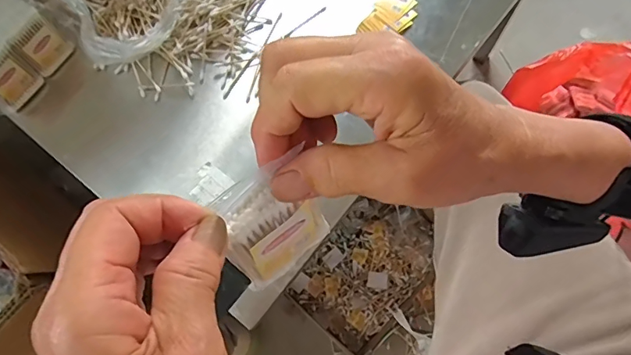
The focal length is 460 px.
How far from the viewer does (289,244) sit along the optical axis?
253 millimetres

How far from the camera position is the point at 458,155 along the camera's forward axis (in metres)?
0.194

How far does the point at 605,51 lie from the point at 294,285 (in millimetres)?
741

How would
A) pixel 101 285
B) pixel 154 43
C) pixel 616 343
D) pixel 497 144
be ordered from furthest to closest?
pixel 154 43 > pixel 616 343 > pixel 497 144 > pixel 101 285

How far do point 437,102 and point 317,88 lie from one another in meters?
0.049

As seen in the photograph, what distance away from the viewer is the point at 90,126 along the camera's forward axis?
0.563 metres

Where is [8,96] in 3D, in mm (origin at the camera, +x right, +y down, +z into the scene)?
(-365, -96, 553)

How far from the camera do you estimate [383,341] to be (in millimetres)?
918

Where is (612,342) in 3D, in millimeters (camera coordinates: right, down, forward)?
(257, 142, 402)

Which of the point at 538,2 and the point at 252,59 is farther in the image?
the point at 538,2

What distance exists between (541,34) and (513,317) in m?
0.963

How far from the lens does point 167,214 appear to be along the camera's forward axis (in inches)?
7.66

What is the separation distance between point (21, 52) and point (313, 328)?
26.38 inches

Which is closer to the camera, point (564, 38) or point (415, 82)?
point (415, 82)

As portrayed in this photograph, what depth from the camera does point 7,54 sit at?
0.527m

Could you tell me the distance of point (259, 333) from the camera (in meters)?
0.884

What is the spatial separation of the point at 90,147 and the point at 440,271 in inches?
17.02

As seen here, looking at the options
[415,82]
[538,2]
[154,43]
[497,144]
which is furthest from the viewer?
[538,2]

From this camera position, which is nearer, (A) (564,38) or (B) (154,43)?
(B) (154,43)

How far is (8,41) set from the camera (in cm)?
52.4

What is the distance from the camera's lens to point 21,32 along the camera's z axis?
1.745ft

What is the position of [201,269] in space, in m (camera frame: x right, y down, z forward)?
(-0.045, 0.036, 0.185)

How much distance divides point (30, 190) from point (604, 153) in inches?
36.86
